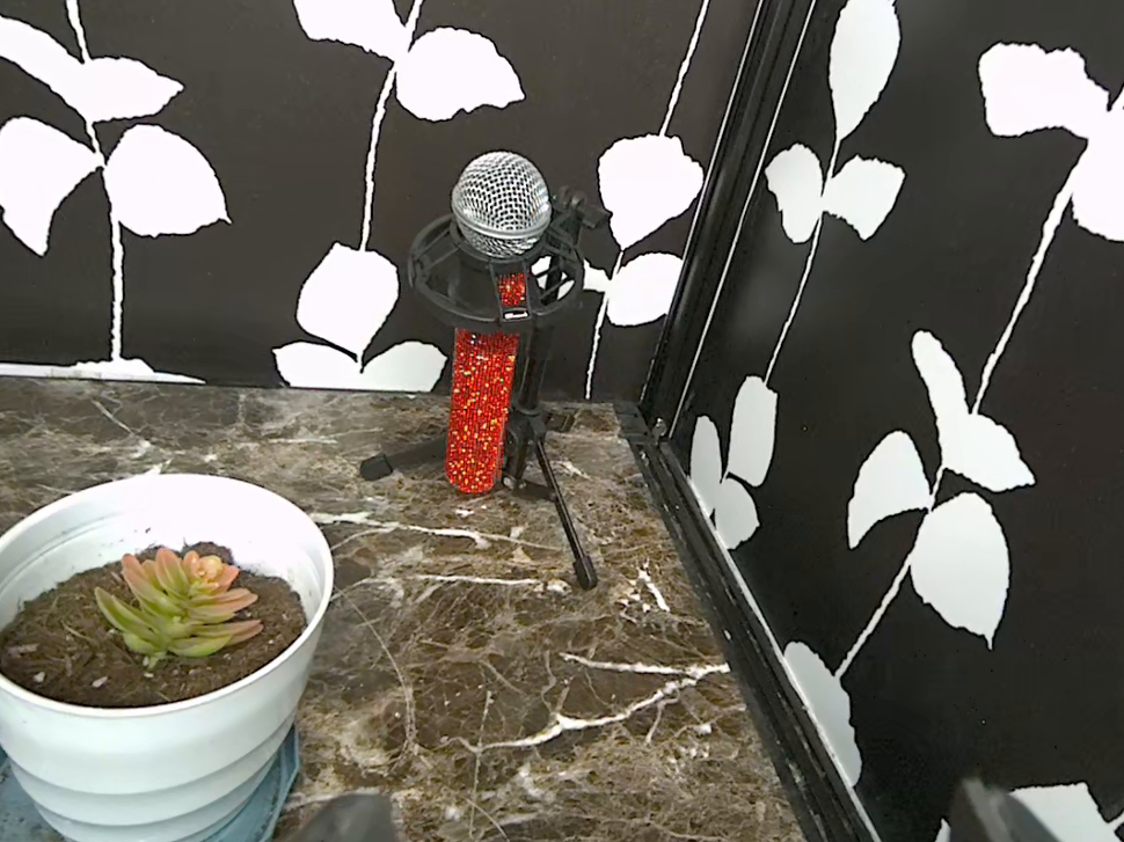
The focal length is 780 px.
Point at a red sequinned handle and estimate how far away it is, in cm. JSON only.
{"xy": [481, 407], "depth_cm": 49.7}
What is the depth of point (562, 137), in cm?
63.7
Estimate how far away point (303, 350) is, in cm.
66.3
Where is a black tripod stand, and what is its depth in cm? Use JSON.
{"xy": [451, 277], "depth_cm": 42.5}
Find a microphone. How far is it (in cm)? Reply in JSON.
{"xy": [497, 204], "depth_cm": 40.5}
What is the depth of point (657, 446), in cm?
81.1
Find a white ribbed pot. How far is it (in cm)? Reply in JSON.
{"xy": [133, 778], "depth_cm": 29.3}
